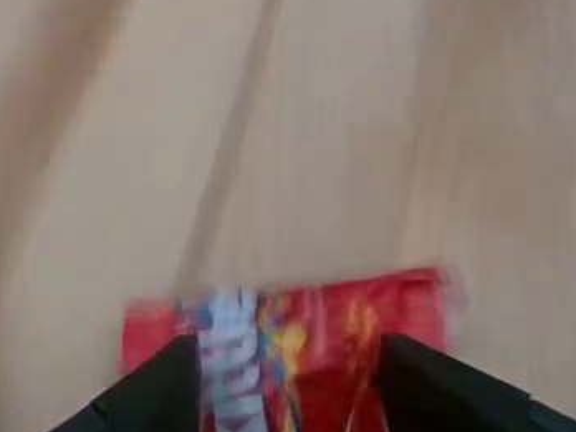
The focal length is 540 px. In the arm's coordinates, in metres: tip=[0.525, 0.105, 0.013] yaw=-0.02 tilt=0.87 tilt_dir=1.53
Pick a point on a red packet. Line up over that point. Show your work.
Red packet: at (277, 401)
Where the gripper would land: (290, 357)
Offset right in the picture ≈ -0.003 m
Offset up in the picture ≈ -0.009 m
Picture right, in the arm's axes = (cos(yaw), sin(yaw)) = (cos(-0.02), sin(-0.02)) = (1.000, -0.020)
Picture up, in the arm's axes = (-sin(yaw), cos(yaw)) = (0.020, 1.000)
Move = offset right * picture right + offset up * picture up = -0.003 * (1.000, -0.020) + (-0.009) * (0.020, 1.000) = (-0.003, -0.009) m
New position = tip + move = (0.525, 0.105) + (-0.003, -0.009) = (0.522, 0.096) m
Length of the move = sqrt((-0.003)^2 + (-0.009)^2) = 0.009 m
Lined up before moving (within 0.02 m)? 0.009 < 0.02, so yes
